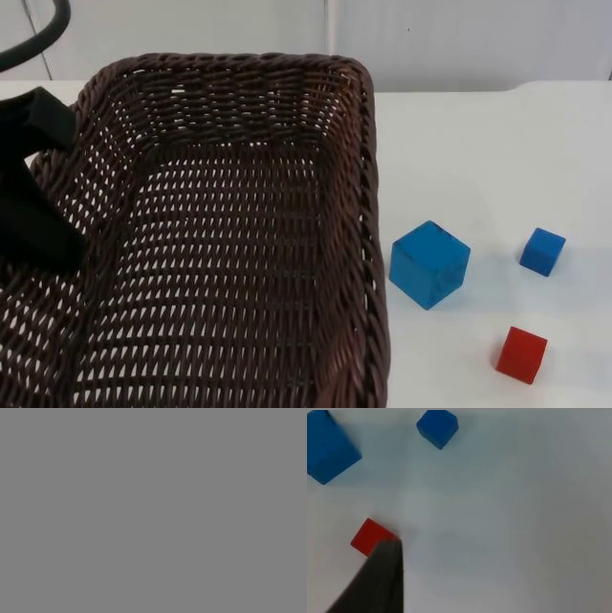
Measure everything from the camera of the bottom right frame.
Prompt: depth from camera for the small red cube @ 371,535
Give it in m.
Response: 0.405 m

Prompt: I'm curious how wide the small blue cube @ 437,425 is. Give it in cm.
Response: 3.6 cm

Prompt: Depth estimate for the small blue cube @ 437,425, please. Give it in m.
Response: 0.433 m

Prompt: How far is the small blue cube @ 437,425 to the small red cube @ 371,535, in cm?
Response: 12.0 cm

